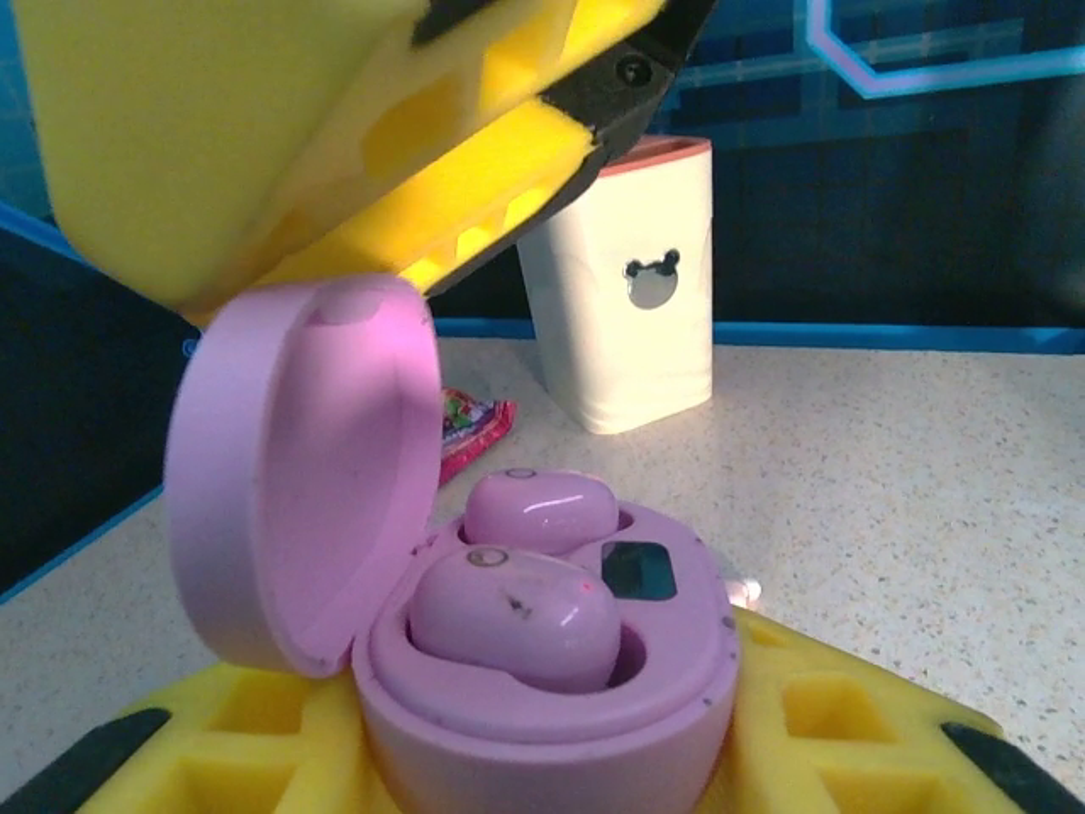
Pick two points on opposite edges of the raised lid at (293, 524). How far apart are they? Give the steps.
Actual span: about 3.6 cm
Opposite edges: (273, 667), (328, 281)
Span in the image = sqrt((328 - 273)^2 + (667 - 281)^2) = 390 px
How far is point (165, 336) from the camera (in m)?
0.599
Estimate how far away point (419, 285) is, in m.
0.101
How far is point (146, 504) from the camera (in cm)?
57.5
